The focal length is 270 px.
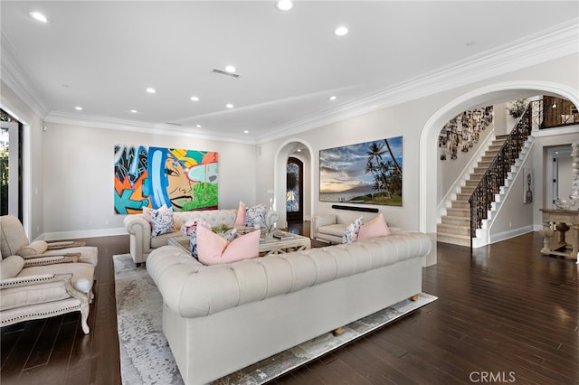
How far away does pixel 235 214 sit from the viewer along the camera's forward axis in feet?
20.0

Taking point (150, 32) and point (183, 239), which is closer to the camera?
point (150, 32)

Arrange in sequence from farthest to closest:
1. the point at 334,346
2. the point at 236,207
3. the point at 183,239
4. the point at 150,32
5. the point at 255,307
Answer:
the point at 236,207 → the point at 183,239 → the point at 150,32 → the point at 334,346 → the point at 255,307

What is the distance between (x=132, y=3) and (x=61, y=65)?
2234 mm

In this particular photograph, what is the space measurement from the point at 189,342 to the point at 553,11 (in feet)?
14.3

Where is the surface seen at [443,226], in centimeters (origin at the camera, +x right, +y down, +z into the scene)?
(368, 81, 643)

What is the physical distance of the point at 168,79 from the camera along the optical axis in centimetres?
431

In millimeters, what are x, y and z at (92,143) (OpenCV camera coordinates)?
(-4929, -1235, 6750)

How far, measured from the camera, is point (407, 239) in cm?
277

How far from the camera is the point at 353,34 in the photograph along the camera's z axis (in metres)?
3.06

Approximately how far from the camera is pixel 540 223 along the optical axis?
751 centimetres

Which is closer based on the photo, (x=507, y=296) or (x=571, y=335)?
(x=571, y=335)

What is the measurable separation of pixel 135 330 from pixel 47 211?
5751 mm

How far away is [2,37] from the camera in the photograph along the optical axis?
311 cm

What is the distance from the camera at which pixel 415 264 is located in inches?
116

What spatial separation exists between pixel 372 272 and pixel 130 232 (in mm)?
3787

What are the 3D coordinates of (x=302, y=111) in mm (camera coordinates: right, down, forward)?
(300, -1853, 6168)

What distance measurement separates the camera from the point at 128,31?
117 inches

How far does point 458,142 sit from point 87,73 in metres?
8.84

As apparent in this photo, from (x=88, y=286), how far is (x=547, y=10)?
5.13 metres

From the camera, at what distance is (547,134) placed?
751cm

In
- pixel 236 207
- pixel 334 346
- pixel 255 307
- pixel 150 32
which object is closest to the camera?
pixel 255 307

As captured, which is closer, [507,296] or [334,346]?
[334,346]
